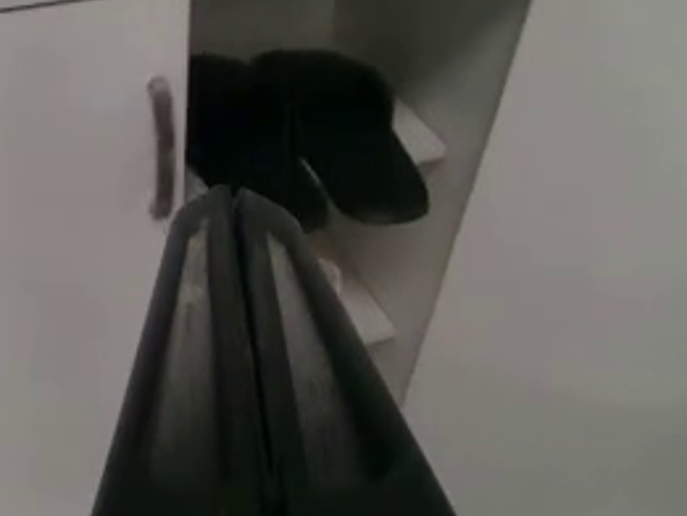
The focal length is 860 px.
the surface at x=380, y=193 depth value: 58 centimeters
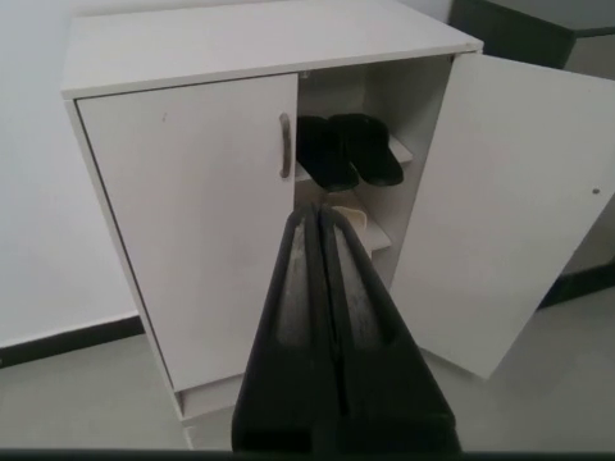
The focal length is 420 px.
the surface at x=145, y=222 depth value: 50 centimeters
